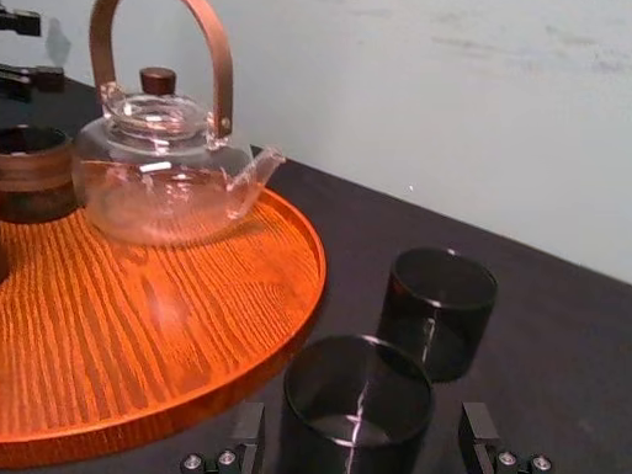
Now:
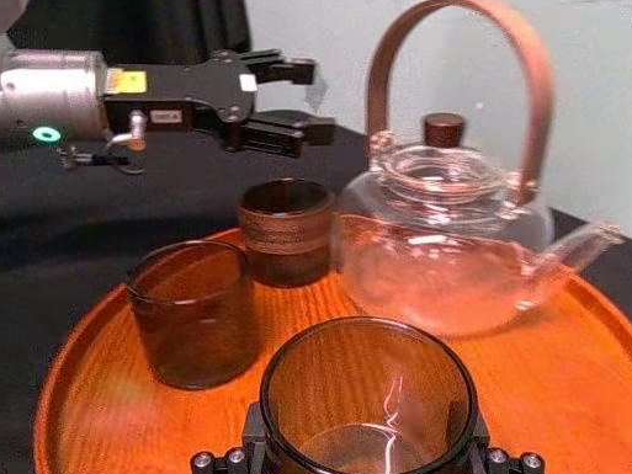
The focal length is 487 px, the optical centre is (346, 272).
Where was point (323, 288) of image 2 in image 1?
[70, 221]
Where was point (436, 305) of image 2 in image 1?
[165, 220]
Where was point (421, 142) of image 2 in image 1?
[142, 90]
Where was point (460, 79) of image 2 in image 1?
[195, 44]
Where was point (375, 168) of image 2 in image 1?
[107, 114]
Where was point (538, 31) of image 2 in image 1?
[251, 7]
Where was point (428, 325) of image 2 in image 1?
[164, 241]
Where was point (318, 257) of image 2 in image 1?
[63, 196]
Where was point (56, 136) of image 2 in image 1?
out of view
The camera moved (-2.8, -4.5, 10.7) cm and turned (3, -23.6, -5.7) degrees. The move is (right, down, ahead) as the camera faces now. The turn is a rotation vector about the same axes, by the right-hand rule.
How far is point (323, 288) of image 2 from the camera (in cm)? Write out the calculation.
Match in image 1: (70, 221)
Lens distortion: small
Without the rotation = (70, 221) rotated by (-3, 23.6, 5.7) degrees = (300, 237)
Disparity in y = 237 − 288 = -51 px
Pixels from centre = 237 − 272 = -35 px
Depth = (focal length × move down − pixels from centre × move ahead) / disparity = (487 × (-4.5) − (-35) × 10.7) / (-51) = (-2191.5 − (-374.5)) / (-51) = -1817 / (-51) = 35.6 cm
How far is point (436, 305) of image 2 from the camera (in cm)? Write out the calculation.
Match in image 1: (165, 220)
Lens distortion: small
Without the rotation = (165, 220) rotated by (-3, 23.6, 5.7) degrees = (378, 241)
Disparity in y = 241 − 305 = -64 px
Pixels from centre = 241 − 272 = -31 px
Depth = (focal length × move down − pixels from centre × move ahead) / disparity = (487 × (-4.5) − (-31) × 10.7) / (-64) = (-2191.5 − (-331.7)) / (-64) = -1859.8 / (-64) = 29.1 cm
